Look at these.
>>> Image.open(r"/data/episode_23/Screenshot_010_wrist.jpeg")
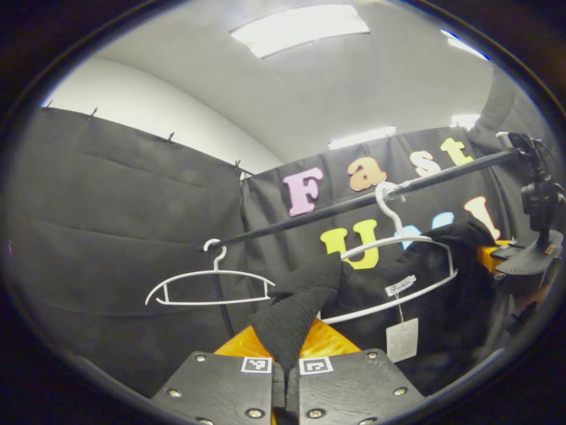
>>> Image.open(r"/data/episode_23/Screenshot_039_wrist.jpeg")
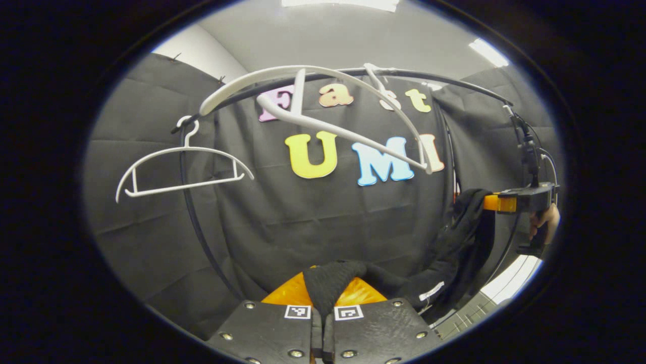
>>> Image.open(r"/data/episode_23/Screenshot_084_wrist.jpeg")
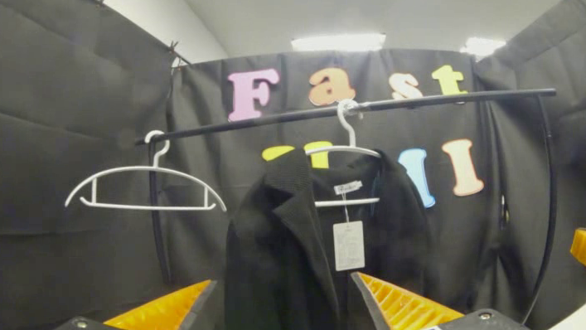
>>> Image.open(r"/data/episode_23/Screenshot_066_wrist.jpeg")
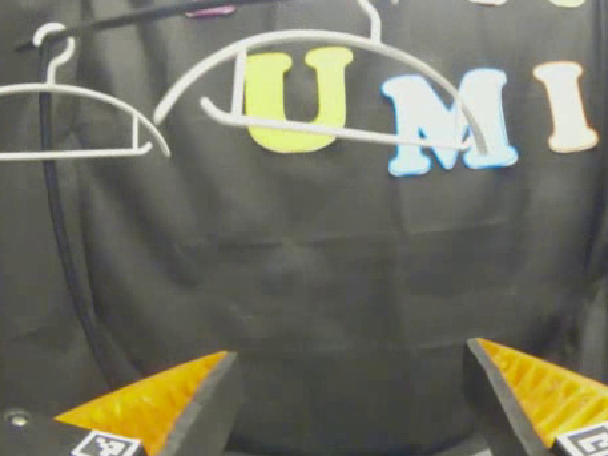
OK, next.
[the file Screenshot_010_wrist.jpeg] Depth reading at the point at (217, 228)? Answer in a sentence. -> The depth is 45.3in.
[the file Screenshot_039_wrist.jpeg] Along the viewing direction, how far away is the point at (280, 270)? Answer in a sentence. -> The camera is 34.1in from the point at (280, 270).
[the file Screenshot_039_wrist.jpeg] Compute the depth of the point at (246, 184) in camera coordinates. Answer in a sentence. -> I'd estimate 36.7in.
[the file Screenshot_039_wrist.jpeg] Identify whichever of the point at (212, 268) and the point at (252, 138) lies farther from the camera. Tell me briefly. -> Farther: the point at (252, 138)
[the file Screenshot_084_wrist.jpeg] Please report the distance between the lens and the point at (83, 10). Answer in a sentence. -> It's roughly 28.6in from the lens.
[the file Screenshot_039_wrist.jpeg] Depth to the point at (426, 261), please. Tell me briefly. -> Approximately 34.9in.
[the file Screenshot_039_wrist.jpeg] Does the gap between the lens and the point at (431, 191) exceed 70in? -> No
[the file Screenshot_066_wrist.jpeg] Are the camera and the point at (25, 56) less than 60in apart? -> Yes
